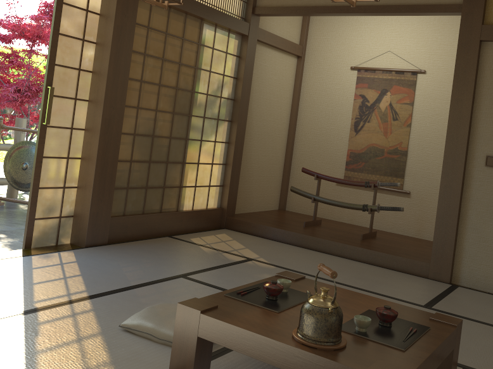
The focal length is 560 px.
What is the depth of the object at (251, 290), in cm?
279.9
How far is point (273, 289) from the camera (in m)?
2.687
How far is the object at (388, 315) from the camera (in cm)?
254.4
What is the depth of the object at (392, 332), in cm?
250.4
